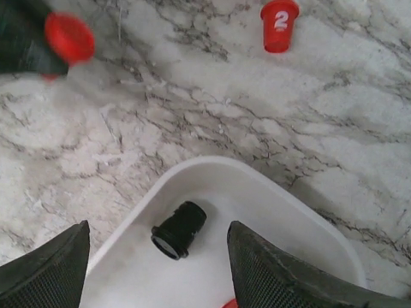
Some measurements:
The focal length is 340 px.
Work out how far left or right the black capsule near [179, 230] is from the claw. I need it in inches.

Just about 0.7in right.

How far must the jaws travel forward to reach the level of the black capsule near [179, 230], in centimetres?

About 6.5cm, forward only.

